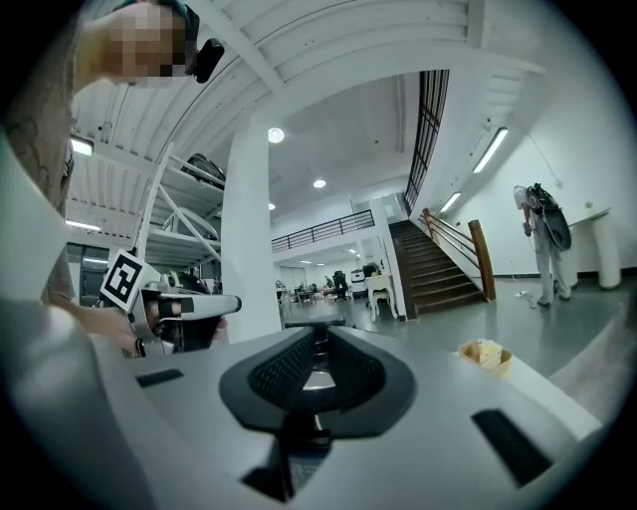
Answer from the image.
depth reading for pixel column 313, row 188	22.6 feet
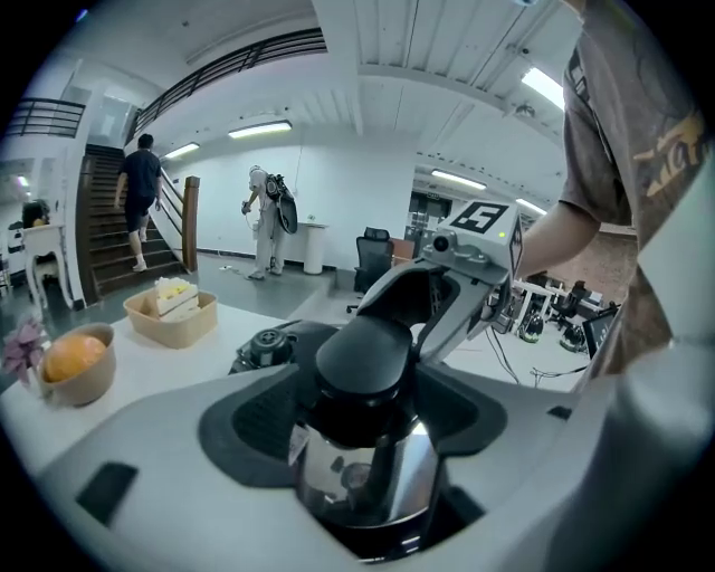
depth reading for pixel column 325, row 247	9.4 feet
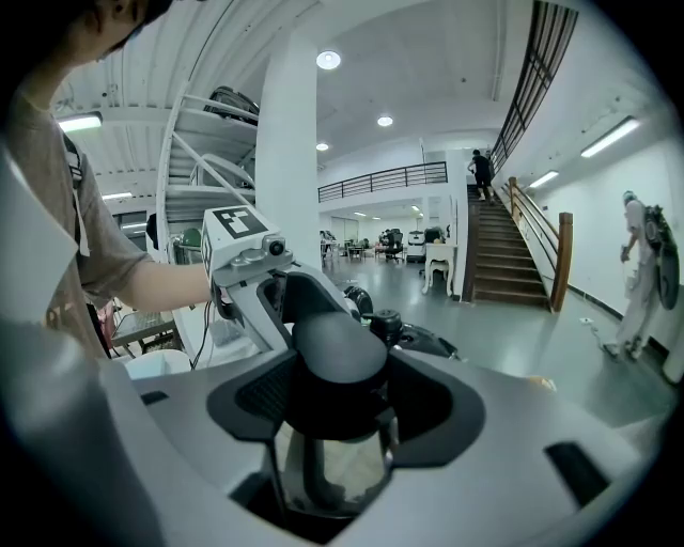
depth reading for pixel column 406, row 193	18.0 feet
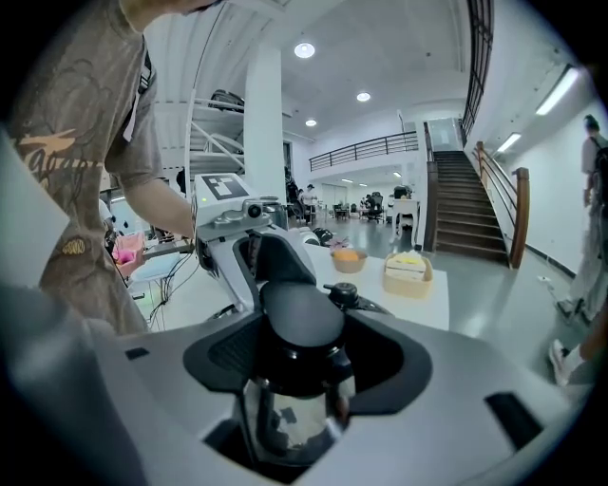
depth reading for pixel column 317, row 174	24.2 feet
